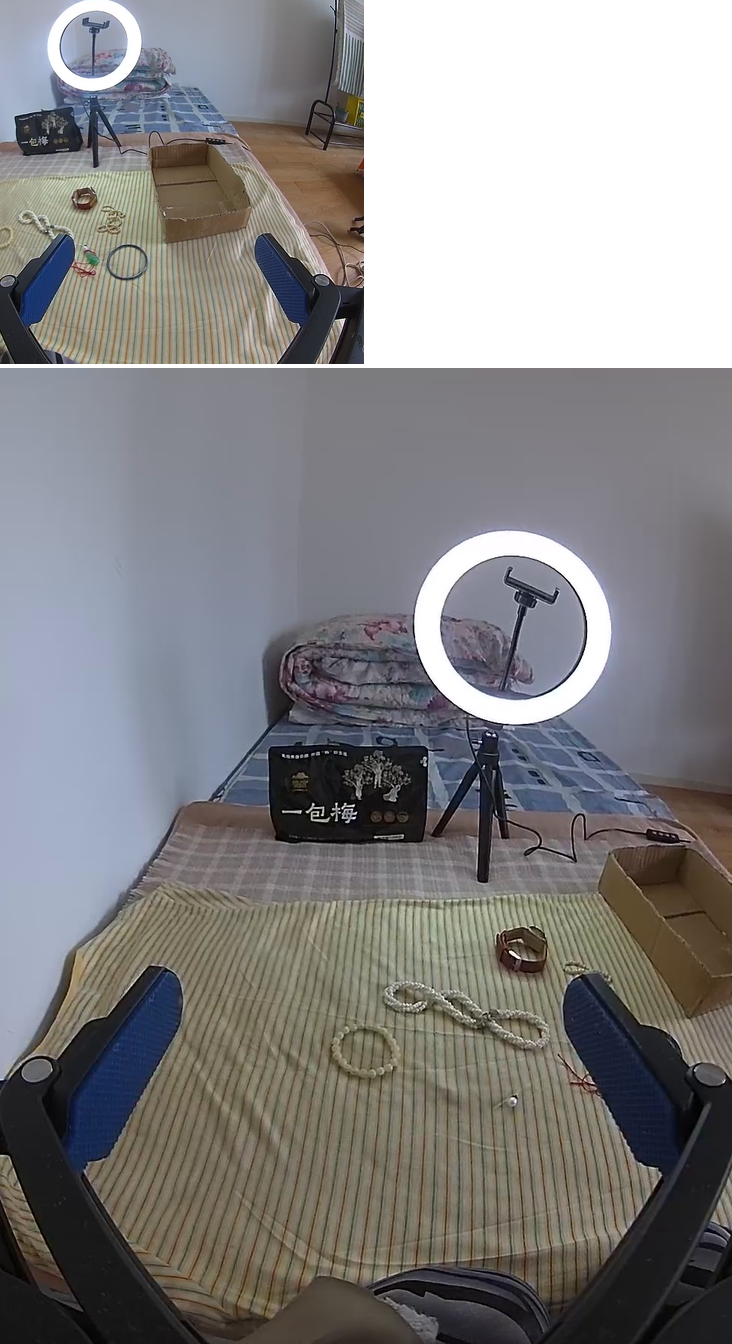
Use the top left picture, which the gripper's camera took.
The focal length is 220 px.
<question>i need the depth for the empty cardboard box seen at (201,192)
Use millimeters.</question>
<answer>479</answer>
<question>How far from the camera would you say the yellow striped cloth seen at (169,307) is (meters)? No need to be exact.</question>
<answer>0.27</answer>
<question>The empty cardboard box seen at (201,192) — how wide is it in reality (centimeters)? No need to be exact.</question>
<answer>19</answer>
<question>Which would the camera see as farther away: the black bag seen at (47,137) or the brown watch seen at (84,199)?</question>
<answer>black bag</answer>
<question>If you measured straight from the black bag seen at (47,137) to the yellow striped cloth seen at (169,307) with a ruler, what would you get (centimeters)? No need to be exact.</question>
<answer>62</answer>
